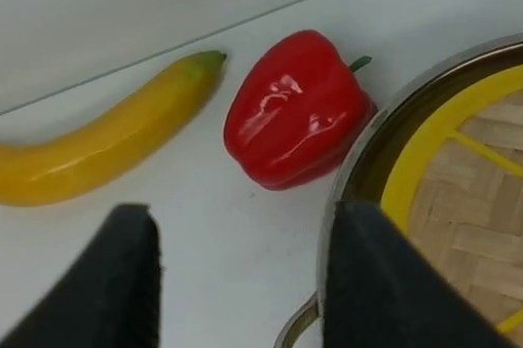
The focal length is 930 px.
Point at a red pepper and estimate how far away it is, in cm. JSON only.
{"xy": [302, 106], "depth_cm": 52.5}
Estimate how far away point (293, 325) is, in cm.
44.4
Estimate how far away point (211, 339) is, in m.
0.524
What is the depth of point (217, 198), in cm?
57.3
